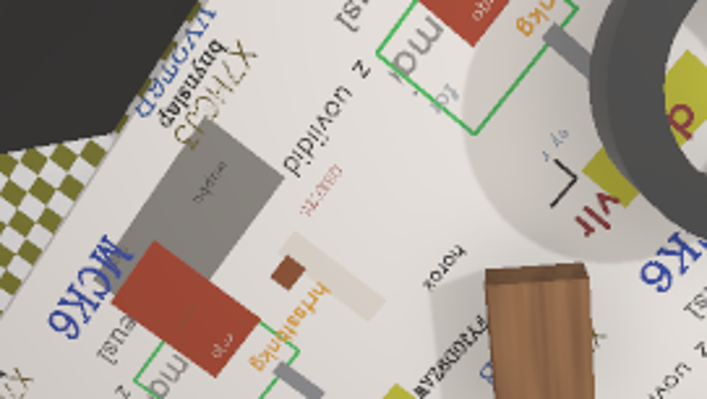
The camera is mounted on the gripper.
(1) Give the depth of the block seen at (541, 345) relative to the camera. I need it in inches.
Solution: It's 9.9 in away.
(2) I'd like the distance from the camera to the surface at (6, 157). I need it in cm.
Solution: The surface at (6, 157) sits about 126.2 cm away.
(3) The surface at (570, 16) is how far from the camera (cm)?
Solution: The camera is 24.8 cm from the surface at (570, 16).
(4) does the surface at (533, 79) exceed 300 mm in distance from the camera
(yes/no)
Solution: no
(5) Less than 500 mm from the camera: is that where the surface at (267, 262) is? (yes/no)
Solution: yes
